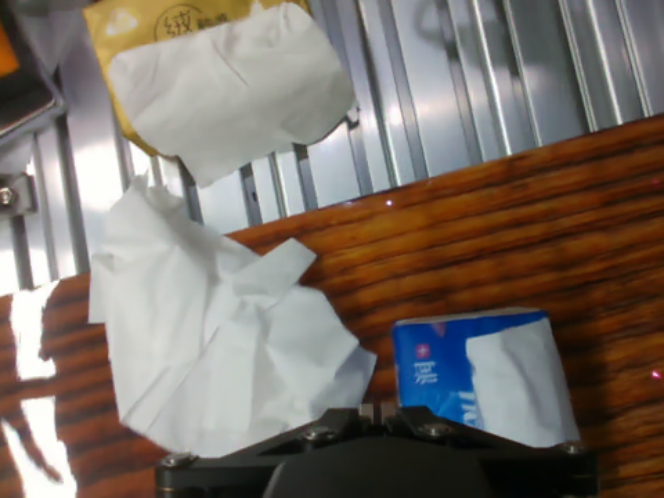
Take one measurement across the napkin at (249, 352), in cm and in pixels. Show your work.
True size ≈ 19.6 cm
Edge pixels: (90, 285), (360, 399)
Size in pixels = sqrt((360 - 90)^2 + (399 - 285)^2) = 293 px
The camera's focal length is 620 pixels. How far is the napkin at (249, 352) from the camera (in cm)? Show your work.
Distance = focal length * true size / size in pixels = 620 * 19.6 / 293 = 41.5 cm
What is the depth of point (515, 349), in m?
0.350
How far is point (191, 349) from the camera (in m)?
0.408
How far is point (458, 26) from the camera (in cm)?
44.4
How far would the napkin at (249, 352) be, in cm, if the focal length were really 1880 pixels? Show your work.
Distance = focal length * true size / size in pixels = 1880 * 19.6 / 293 = 125.8 cm
